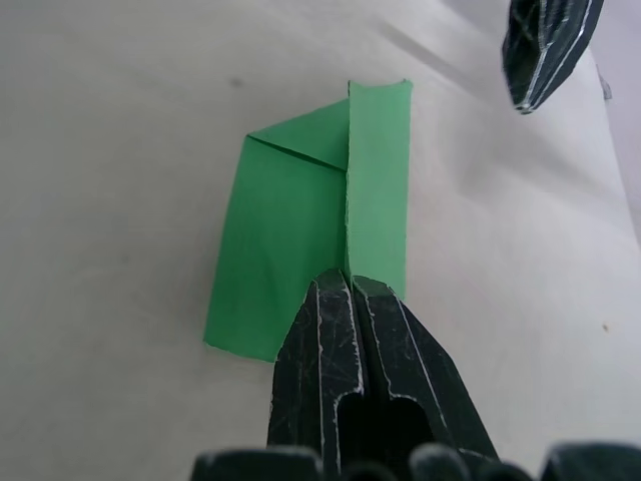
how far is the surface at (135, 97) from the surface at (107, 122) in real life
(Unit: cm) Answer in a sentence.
Between the surface at (107, 122) and the surface at (135, 97), the distance is 1.2 cm.
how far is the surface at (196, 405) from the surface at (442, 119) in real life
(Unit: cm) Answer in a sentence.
Between the surface at (442, 119) and the surface at (196, 405), the distance is 16.5 cm.
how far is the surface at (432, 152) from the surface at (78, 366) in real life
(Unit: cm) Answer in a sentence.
Between the surface at (78, 366) and the surface at (432, 152), the distance is 15.4 cm.
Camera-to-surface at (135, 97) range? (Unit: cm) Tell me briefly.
The depth of the surface at (135, 97) is 11.7 cm.
